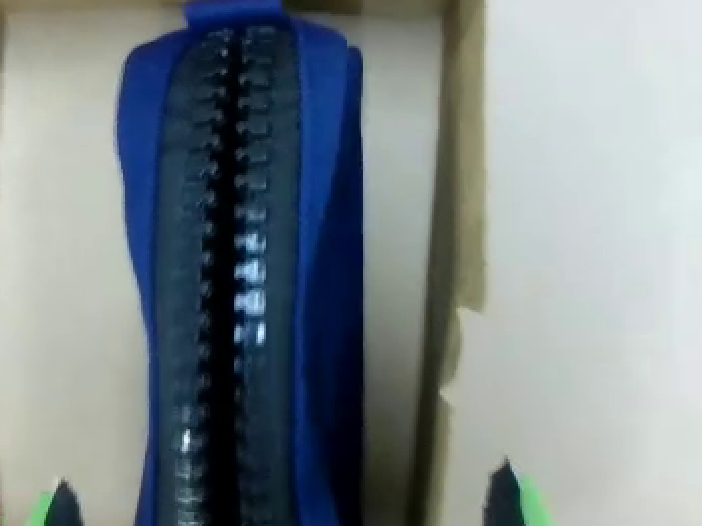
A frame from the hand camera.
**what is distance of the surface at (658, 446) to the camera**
about 11.6 in

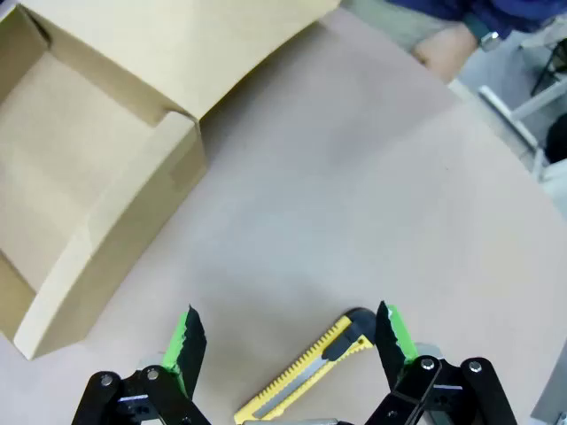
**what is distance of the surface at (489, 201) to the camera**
about 11.8 in

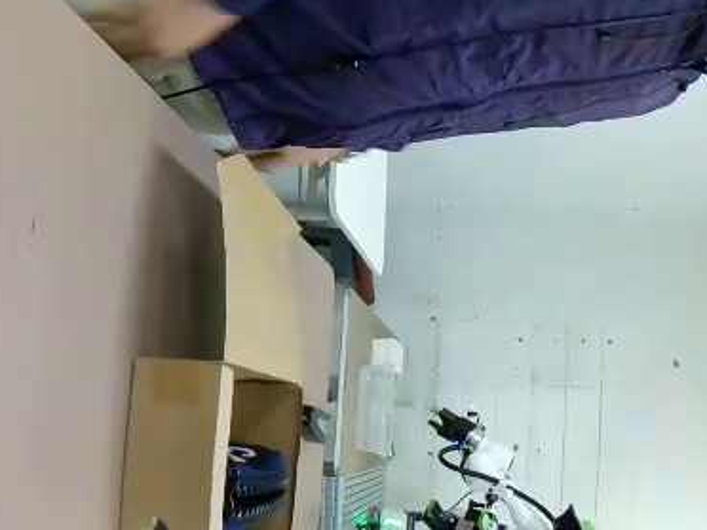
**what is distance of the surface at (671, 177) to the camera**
about 115.1 in

